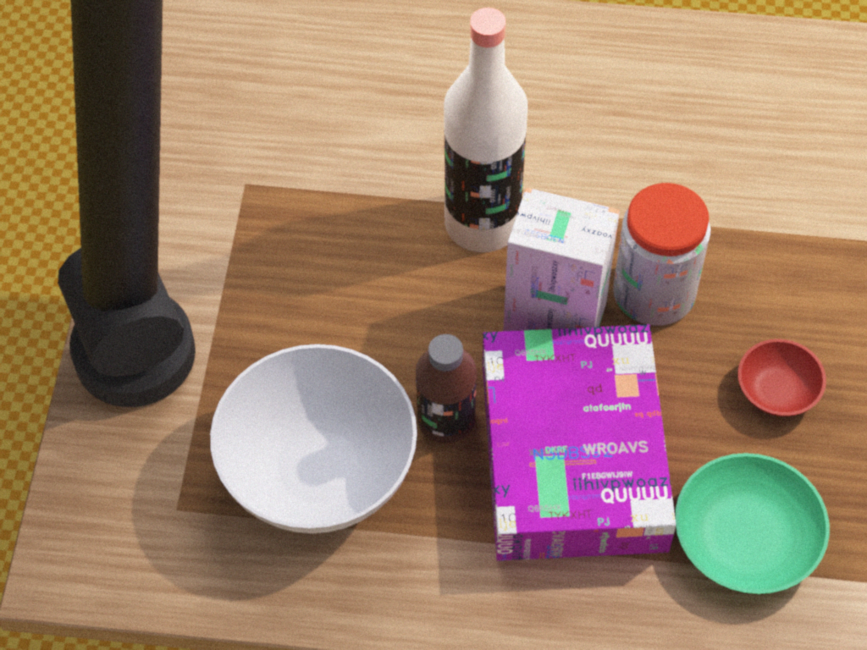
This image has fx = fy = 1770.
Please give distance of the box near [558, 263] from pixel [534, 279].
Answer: About 0.04 m
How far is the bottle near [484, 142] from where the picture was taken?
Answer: About 1.59 m
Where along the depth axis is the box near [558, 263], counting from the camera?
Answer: About 1.57 m
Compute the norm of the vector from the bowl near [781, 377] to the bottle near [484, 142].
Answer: About 0.36 m
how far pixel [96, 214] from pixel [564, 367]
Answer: About 0.45 m
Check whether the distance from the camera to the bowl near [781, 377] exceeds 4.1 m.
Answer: No
